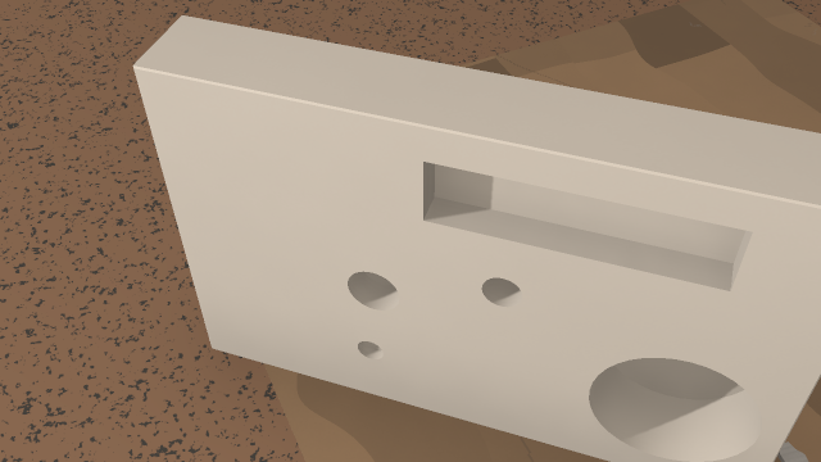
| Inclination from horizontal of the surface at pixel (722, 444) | 47 degrees |
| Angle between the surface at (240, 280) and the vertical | 0 degrees |
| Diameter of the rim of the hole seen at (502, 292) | 1 cm |
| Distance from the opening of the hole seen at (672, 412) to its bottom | 2 cm |
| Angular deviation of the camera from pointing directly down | 45 degrees |
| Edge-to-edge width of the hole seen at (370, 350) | 1 cm |
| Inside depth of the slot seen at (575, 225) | 1 cm |
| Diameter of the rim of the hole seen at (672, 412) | 5 cm |
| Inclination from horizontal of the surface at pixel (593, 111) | 0 degrees |
